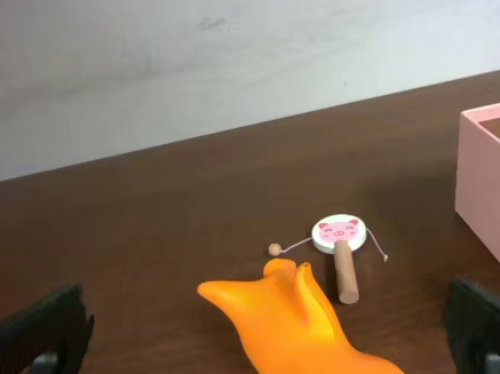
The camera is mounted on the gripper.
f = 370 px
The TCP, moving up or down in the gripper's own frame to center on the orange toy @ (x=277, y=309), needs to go 10 cm down.
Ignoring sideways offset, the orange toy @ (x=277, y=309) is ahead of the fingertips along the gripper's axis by 9 cm.
